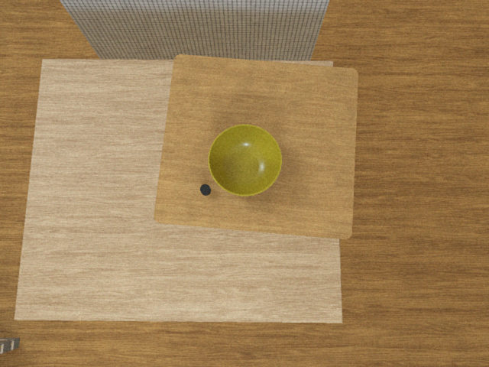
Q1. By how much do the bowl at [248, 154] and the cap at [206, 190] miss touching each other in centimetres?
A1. 2.8

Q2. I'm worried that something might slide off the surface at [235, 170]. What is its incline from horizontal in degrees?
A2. 1

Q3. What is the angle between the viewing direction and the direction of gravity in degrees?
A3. 11

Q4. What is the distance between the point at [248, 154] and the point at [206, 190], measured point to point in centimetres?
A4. 14.0

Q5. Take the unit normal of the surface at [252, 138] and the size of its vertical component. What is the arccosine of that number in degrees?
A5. 56

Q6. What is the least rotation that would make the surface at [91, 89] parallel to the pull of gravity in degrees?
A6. 90

